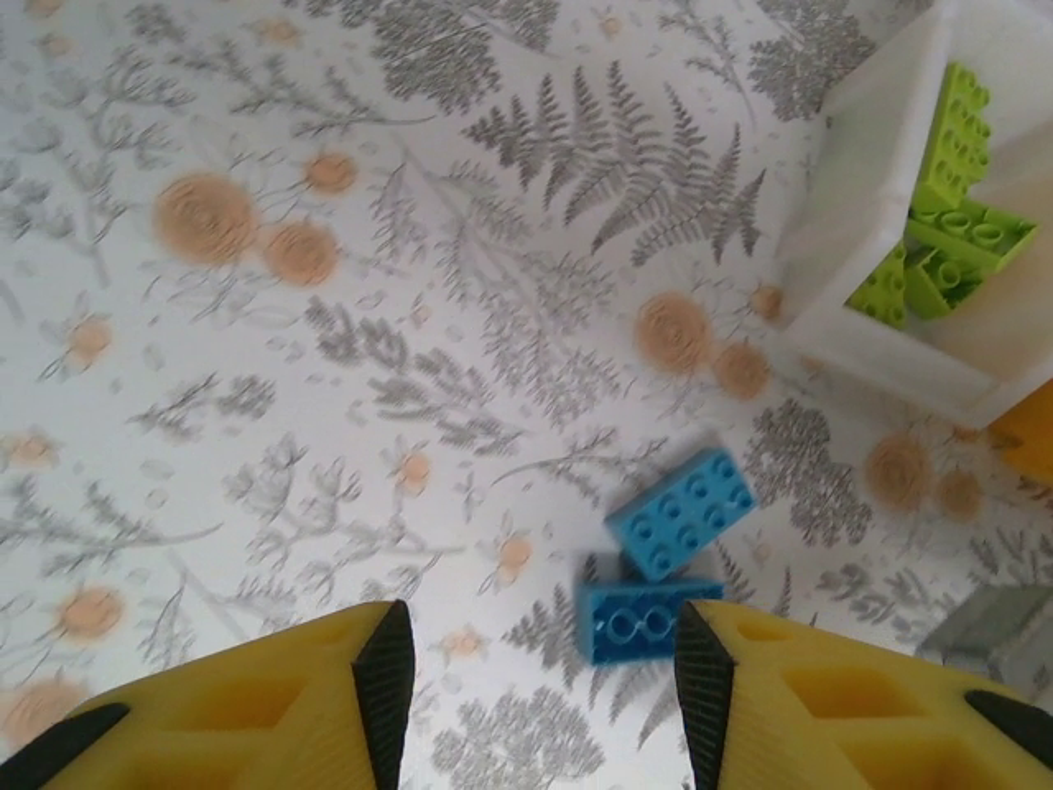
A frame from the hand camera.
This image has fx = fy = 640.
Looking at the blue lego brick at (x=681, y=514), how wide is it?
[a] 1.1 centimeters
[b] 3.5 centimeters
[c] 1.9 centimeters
b
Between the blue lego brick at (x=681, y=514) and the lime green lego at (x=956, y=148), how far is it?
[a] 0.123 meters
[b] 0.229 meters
b
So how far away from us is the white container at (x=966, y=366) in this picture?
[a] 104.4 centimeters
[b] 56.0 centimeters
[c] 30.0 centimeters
c
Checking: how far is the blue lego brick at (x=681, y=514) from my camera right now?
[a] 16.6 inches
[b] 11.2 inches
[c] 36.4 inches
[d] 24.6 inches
b
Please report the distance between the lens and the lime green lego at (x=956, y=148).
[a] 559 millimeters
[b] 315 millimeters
b
